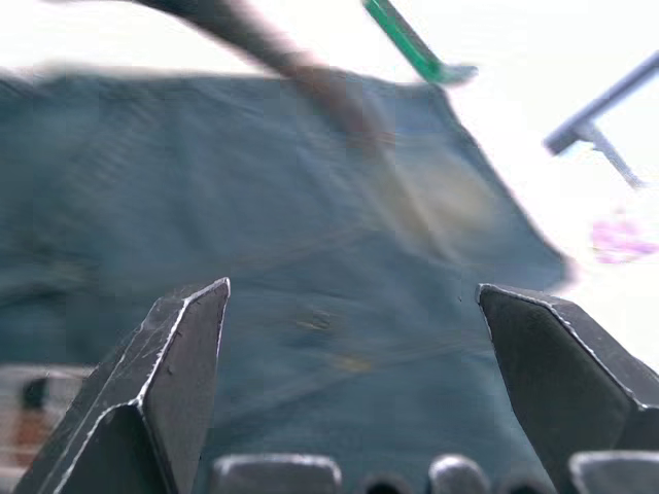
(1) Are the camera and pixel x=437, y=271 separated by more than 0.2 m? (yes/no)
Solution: yes
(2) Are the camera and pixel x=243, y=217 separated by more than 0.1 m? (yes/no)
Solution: yes
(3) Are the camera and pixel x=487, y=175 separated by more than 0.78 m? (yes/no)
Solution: no
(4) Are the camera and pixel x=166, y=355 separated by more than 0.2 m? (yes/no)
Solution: no
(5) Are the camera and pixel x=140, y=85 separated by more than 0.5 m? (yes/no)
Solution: no
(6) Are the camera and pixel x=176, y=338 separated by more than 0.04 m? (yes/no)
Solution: yes
